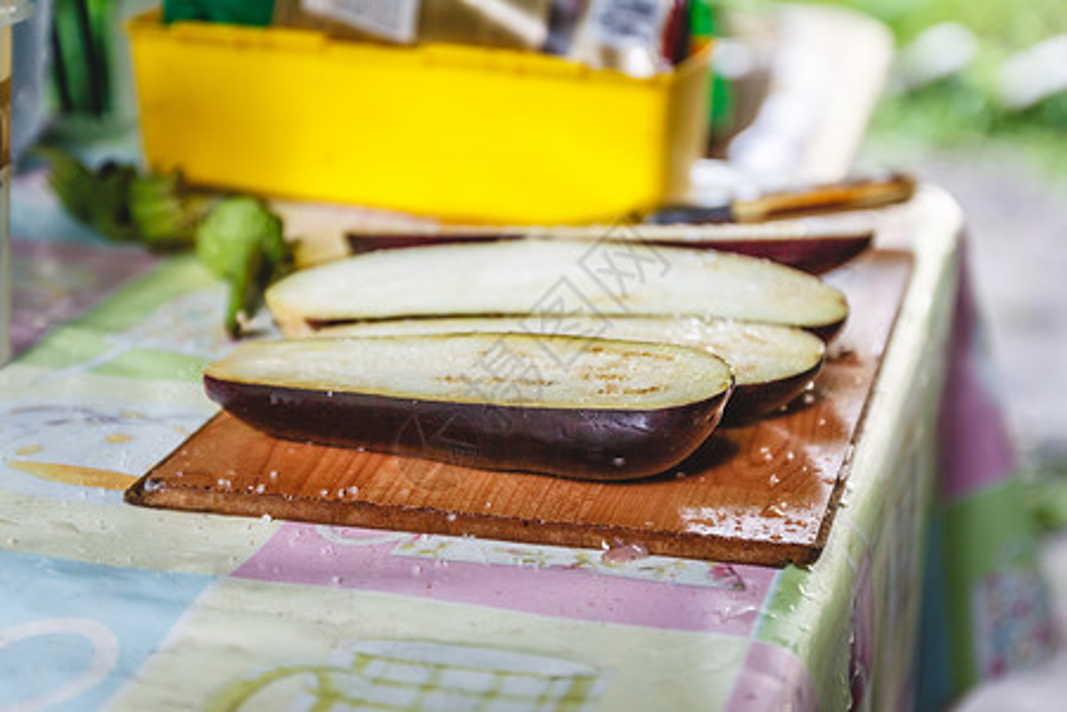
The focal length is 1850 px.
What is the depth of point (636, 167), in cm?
85.8
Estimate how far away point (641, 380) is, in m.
0.620
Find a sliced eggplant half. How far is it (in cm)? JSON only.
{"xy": [551, 283], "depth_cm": 71.9}
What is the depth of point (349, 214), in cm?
91.0
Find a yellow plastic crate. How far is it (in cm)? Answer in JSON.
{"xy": [416, 122], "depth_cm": 89.4}
